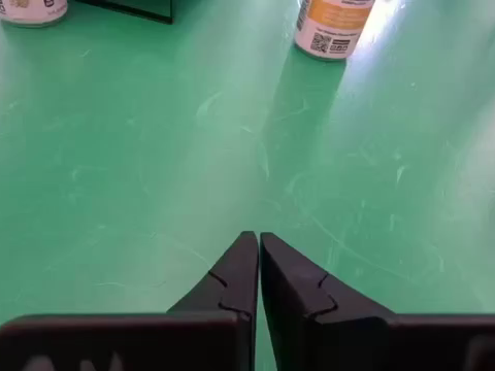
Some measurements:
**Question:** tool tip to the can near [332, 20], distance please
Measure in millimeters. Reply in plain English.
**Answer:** 243 mm.

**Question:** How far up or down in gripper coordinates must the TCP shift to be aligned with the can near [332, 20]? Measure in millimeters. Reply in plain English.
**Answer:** It's 93 mm up.

